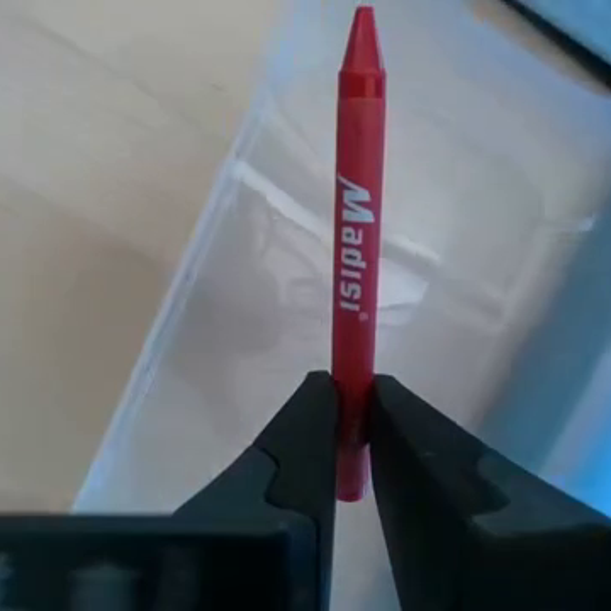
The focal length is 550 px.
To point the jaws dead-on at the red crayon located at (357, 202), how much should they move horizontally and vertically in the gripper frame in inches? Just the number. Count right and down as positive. (0.0, -1.6)
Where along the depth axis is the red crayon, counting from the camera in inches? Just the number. 3.5
